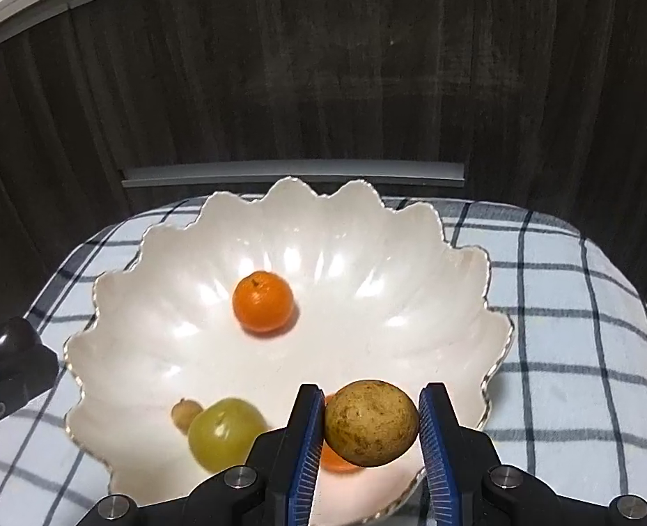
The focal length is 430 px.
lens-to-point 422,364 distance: 0.278 m
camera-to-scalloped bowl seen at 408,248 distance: 0.320 m
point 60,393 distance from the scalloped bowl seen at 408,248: 0.309 m
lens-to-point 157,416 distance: 0.268 m
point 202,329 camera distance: 0.332 m
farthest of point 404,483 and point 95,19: Point 95,19
